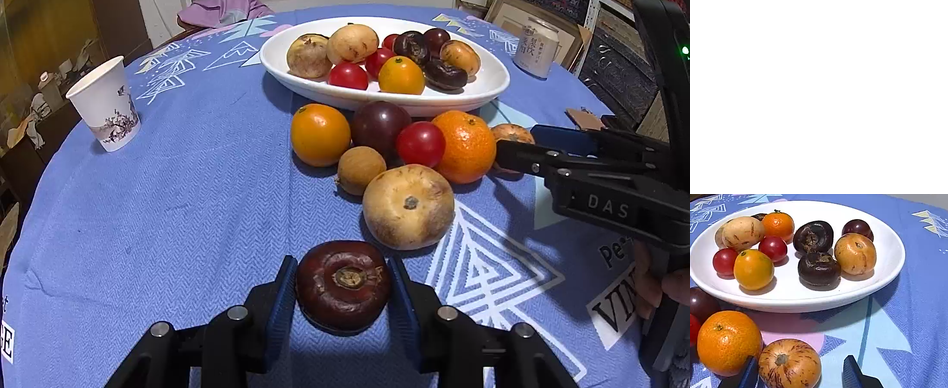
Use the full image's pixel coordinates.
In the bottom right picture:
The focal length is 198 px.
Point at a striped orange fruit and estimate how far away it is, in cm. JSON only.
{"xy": [790, 367], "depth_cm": 11.2}
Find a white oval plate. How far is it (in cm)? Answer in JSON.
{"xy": [884, 280], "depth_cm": 15.1}
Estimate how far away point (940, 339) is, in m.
0.150
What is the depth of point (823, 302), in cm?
13.6
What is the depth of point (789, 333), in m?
0.165
